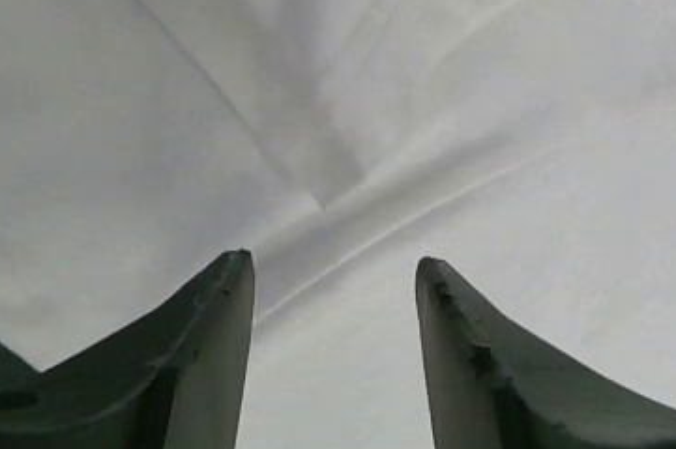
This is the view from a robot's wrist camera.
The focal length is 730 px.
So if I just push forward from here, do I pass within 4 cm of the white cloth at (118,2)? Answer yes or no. no
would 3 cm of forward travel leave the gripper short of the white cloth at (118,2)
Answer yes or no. yes
